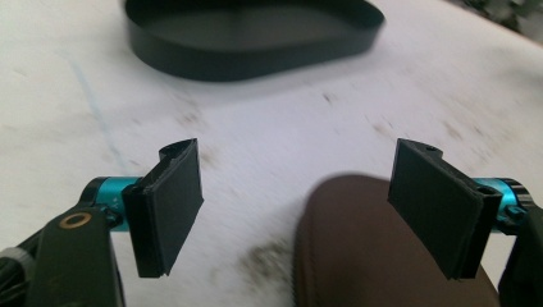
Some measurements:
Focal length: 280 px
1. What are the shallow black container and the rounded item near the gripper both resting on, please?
A scuffed white surface
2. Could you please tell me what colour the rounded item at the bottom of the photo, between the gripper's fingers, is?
It is dark brown.
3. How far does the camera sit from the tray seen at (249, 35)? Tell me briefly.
About 0.298 m.
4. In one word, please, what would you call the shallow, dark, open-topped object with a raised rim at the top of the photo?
Tray
